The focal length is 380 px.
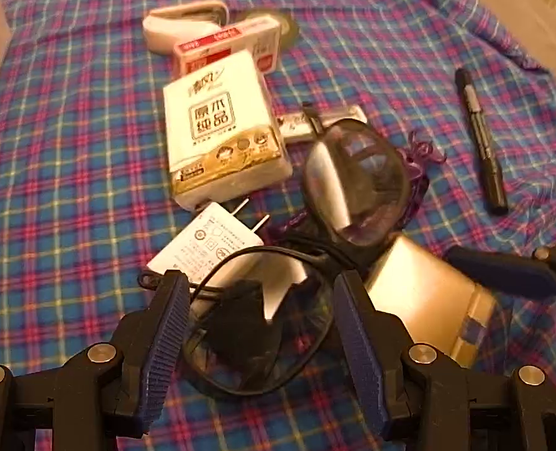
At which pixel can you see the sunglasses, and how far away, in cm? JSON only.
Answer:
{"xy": [356, 178], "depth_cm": 15.7}

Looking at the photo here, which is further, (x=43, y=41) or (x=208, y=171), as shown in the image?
(x=43, y=41)

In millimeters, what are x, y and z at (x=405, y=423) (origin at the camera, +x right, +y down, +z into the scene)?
(27, 42, 69)

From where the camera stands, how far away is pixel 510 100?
0.27 meters

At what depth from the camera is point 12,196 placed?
0.17 metres

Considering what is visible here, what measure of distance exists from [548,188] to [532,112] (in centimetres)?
8.5

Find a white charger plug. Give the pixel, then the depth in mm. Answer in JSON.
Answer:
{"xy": [210, 244], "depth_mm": 155}

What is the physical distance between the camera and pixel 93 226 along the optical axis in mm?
172

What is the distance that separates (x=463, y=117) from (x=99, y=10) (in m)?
0.30

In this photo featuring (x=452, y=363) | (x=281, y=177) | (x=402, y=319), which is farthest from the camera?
(x=281, y=177)

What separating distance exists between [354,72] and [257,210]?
0.446ft

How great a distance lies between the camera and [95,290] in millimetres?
159

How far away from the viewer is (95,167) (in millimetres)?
188

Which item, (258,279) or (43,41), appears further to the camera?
(43,41)

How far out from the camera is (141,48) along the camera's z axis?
9.28 inches

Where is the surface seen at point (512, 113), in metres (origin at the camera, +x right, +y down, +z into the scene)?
(0.198, -0.087, 0.268)

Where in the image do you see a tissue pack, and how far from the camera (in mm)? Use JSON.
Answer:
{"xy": [222, 129], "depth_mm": 171}

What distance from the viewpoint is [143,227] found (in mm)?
177

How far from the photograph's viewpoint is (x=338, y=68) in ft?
0.82

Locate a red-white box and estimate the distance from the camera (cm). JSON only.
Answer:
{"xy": [228, 46], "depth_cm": 19.9}

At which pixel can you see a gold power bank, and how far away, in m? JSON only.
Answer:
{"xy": [423, 298], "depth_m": 0.130}

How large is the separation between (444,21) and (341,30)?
0.10m

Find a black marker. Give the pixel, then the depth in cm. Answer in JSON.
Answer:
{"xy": [479, 141], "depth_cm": 23.1}
